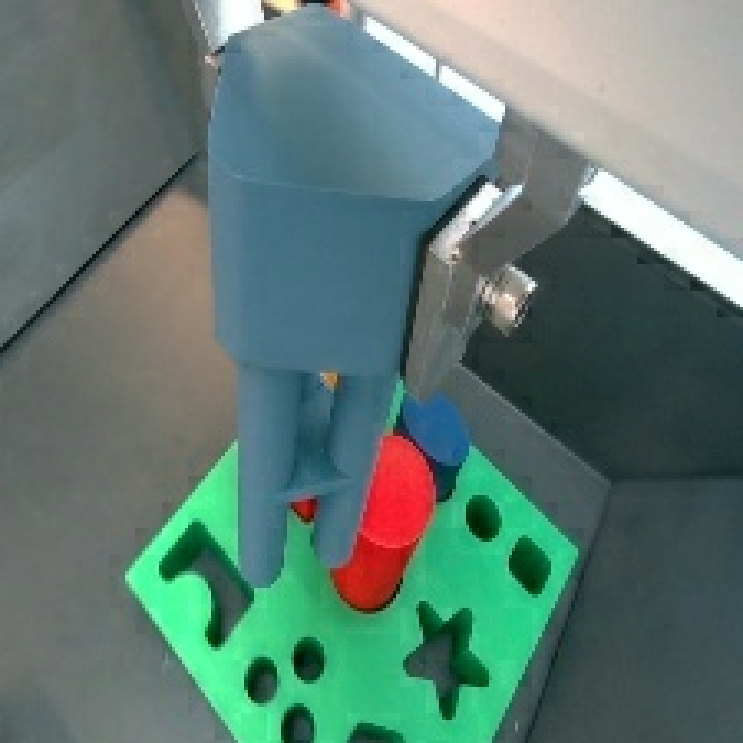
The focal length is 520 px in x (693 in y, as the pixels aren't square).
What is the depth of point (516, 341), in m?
0.441
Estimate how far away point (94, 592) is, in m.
0.394
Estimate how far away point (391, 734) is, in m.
0.328
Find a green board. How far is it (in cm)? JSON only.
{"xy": [305, 675], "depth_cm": 36.3}
